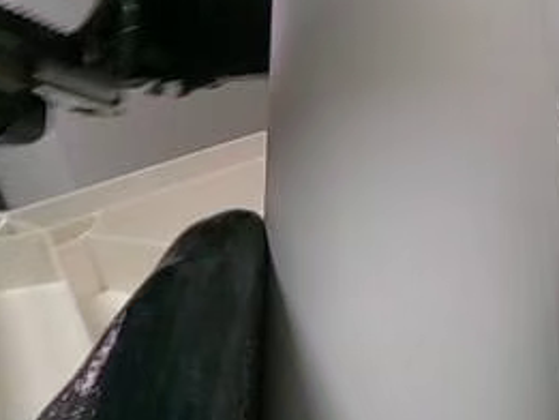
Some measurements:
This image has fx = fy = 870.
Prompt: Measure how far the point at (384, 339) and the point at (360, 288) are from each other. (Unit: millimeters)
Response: 5 mm

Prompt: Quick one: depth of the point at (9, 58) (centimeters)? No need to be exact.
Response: 13 cm

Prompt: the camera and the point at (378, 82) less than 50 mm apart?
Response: Nope

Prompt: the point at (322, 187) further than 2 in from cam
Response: Yep

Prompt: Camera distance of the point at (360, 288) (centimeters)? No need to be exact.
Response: 8 cm

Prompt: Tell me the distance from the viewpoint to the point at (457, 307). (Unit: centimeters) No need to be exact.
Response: 8 cm

